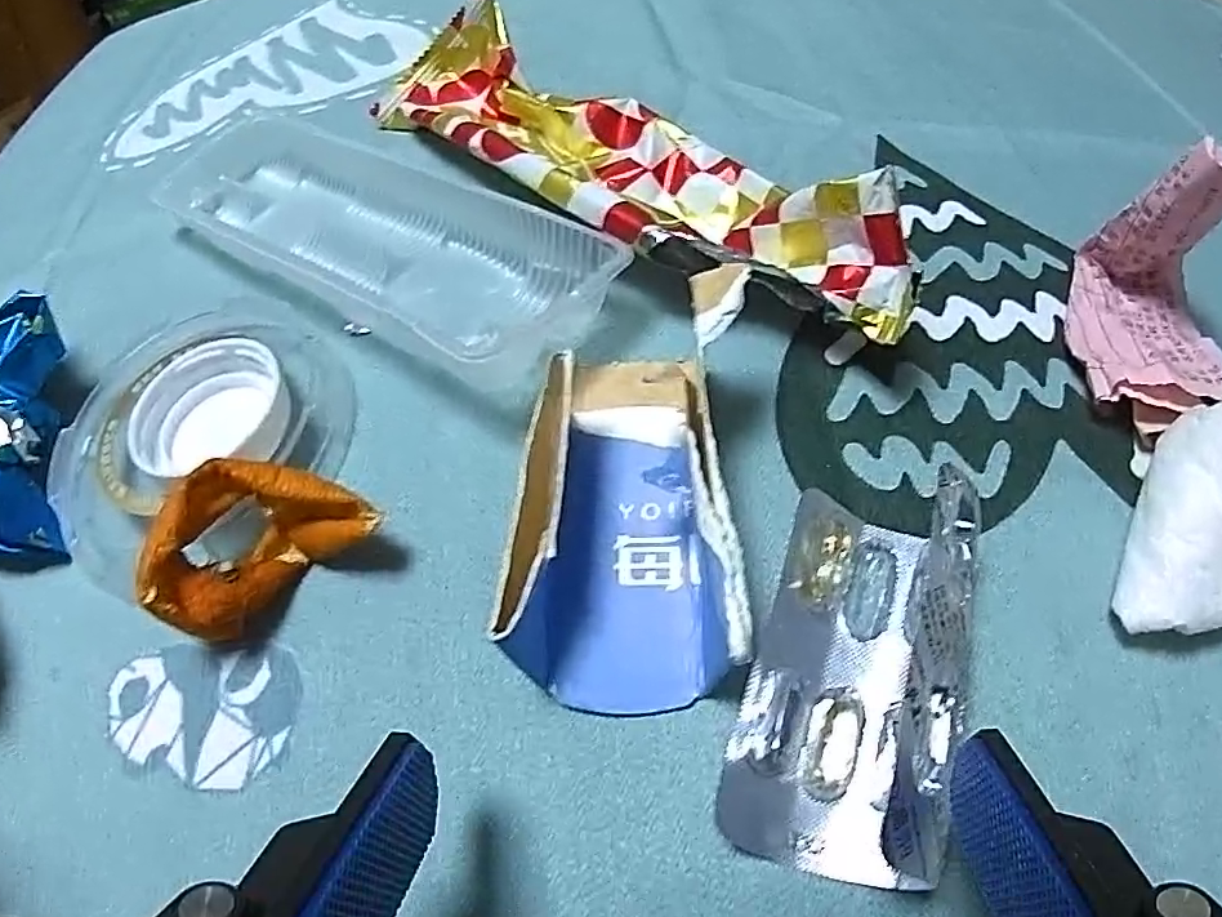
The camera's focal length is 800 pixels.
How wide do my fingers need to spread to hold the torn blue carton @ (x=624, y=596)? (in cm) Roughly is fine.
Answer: 4 cm
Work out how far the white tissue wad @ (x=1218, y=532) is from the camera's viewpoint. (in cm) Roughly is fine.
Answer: 15 cm
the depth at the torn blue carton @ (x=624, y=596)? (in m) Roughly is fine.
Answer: 0.16 m
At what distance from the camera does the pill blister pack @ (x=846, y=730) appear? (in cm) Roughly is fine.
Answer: 14 cm
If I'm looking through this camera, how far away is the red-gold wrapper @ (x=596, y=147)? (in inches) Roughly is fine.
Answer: 9 in
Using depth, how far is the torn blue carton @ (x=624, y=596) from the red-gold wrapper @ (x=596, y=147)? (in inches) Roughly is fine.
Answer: 6 in
